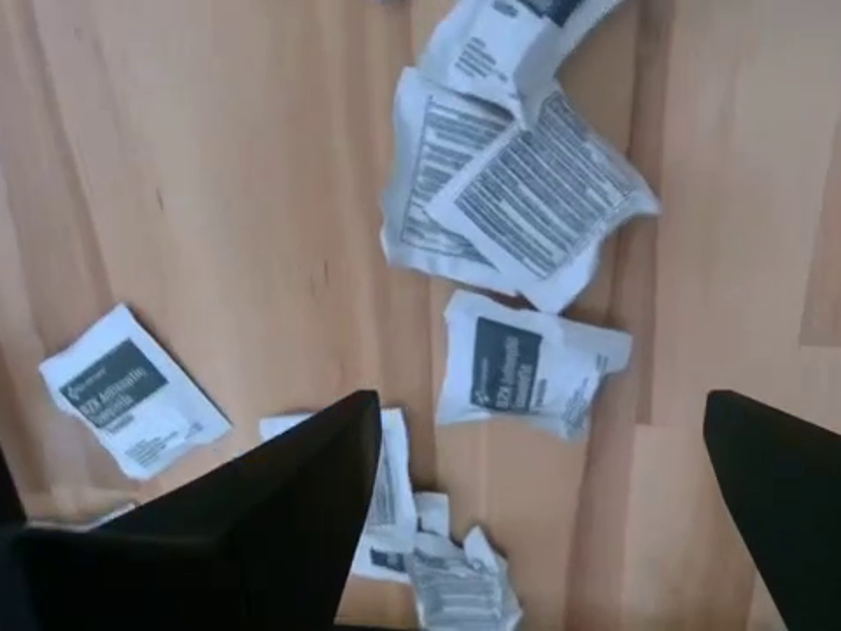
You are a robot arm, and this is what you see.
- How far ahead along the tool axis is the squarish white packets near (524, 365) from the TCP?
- 6.6 centimetres.
